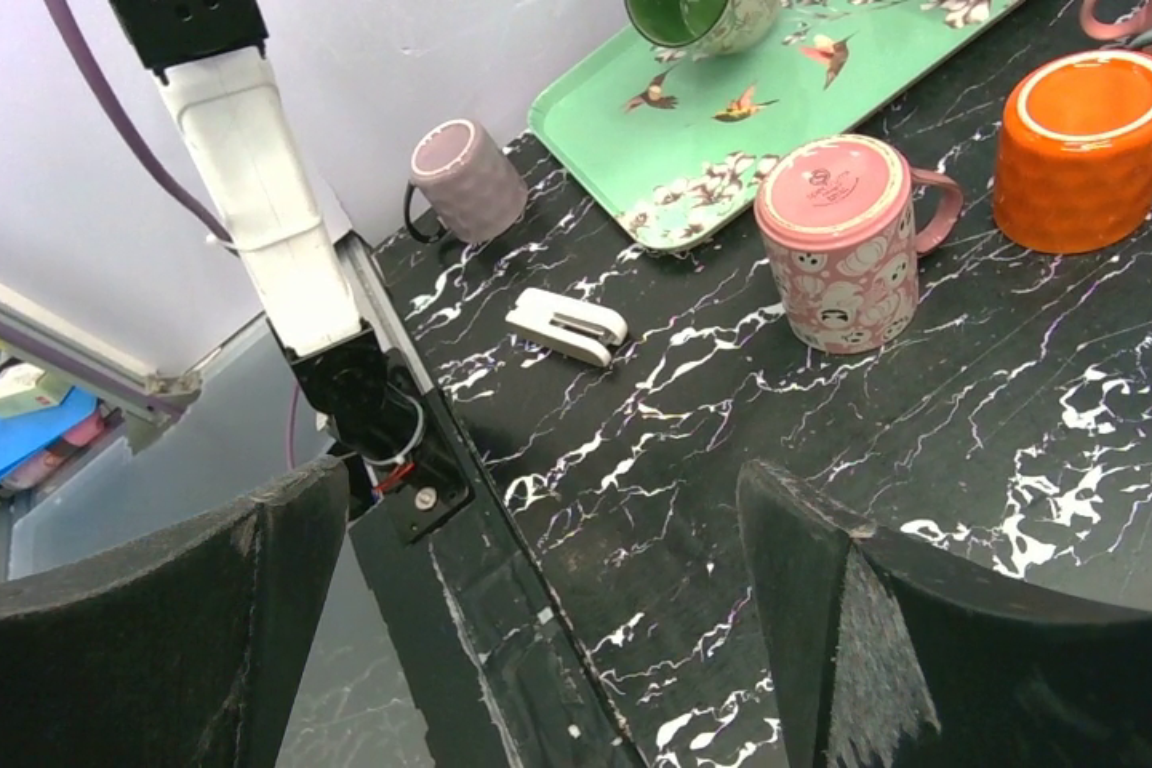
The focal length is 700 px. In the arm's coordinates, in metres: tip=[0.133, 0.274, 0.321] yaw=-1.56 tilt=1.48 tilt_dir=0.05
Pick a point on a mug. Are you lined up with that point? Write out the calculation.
Mug: at (845, 244)
Going straight down, the gripper lands at: (800, 704)
Gap right in the image ≈ 0.086 m
Gap up in the image ≈ 0.206 m
Image right, in the arm's axes = (cos(yaw), sin(yaw)) = (cos(-1.56), sin(-1.56)) = (0.011, -1.000)
Image up, in the arm's axes = (-sin(yaw), cos(yaw)) = (1.000, 0.011)
Move = gap right × image right + gap up × image up = 0.086 × (0.011, -1.000) + 0.206 × (1.000, 0.011) = (0.207, -0.084) m
Goal = tip + move = (0.133, 0.274) + (0.207, -0.084) = (0.340, 0.190) m
Length of the move = √(0.207² + (-0.084)²) = 0.223 m
Lined up (within 0.02 m)? 0.223 ≥ 0.02, so no
